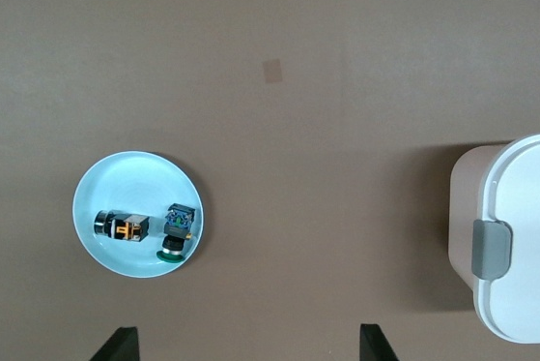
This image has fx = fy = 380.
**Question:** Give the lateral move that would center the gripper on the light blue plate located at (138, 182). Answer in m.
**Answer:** From here, 0.186 m left.

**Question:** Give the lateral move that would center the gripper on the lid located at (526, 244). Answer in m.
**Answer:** From here, 0.276 m right.

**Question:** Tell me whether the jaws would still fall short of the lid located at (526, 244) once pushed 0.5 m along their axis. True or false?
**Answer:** False.

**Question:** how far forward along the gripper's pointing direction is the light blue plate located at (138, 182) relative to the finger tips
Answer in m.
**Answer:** The light blue plate located at (138, 182): 0.376 m.

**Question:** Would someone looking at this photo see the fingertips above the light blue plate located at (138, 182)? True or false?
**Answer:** False.

